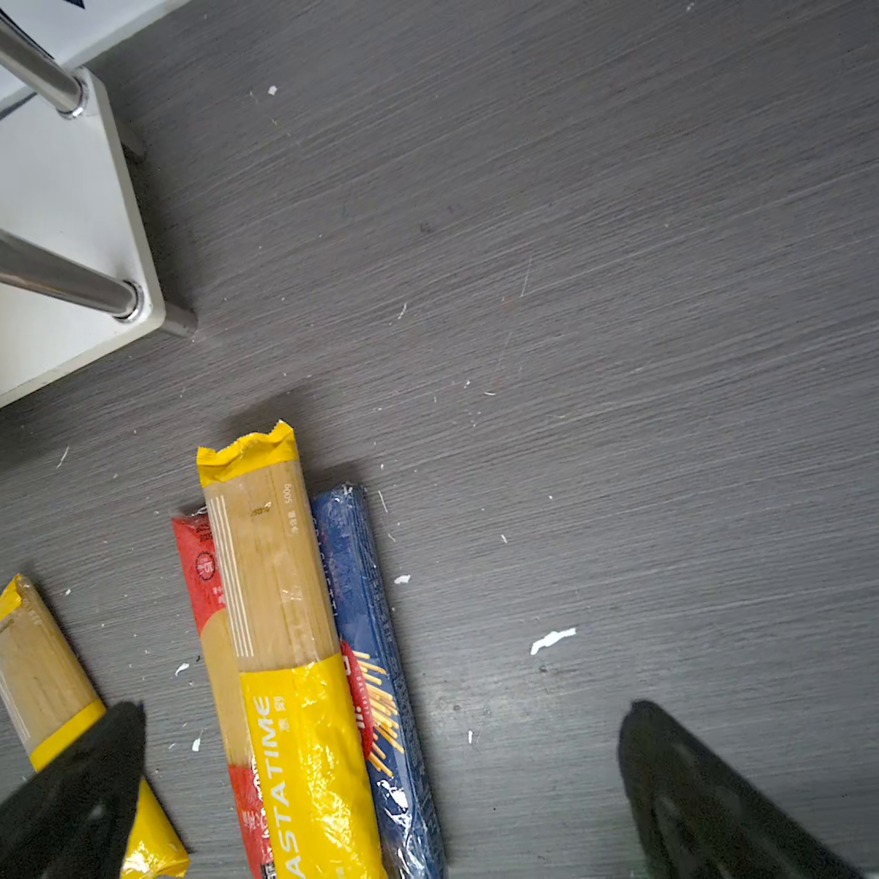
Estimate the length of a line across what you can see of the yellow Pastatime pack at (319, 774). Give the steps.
Real span ≈ 7.6 cm
Edges: (261, 786), (365, 765)
Apparent span = √((365 - 261)² + (786 - 765)²) = 106 px
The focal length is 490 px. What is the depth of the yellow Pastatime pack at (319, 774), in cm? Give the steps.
Distance from the camera = focal length × real span / apparent span = 490 × 7.6 / 106 = 35.1 cm
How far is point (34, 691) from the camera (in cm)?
43.5
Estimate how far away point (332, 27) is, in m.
0.404
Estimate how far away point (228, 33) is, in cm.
43.2
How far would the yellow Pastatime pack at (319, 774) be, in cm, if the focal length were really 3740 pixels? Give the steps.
Distance from the camera = focal length × real span / apparent span = 3740 × 7.6 / 106 = 268.2 cm
